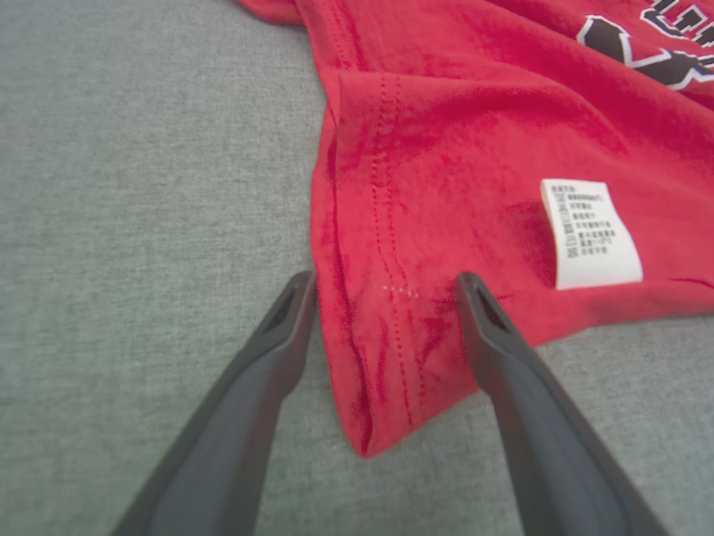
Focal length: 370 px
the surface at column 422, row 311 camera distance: 4.2 inches.
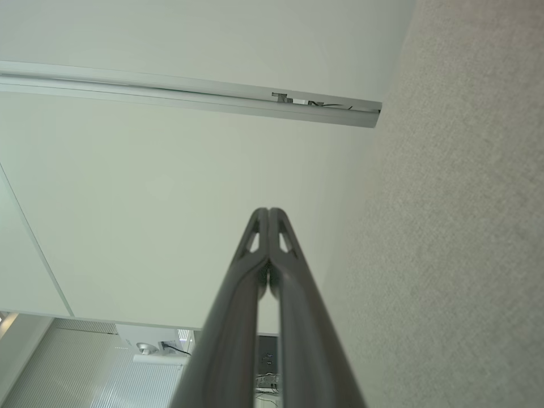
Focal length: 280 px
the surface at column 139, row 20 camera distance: 22.3 inches.
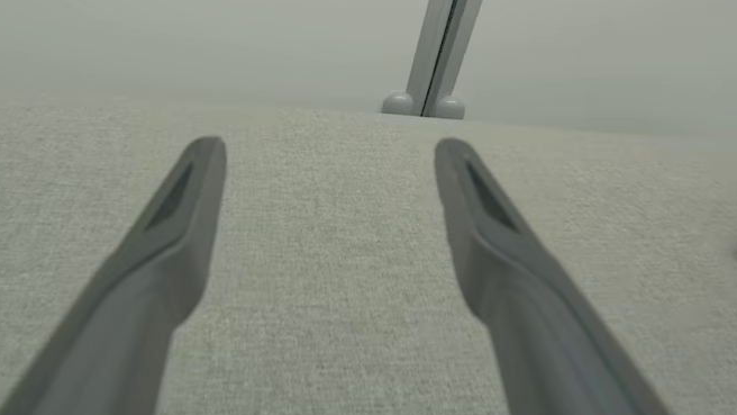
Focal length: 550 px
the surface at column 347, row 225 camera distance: 10.8 inches.
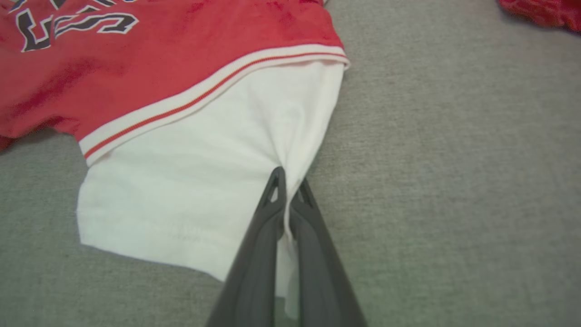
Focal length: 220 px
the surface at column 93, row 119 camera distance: 5.1 inches.
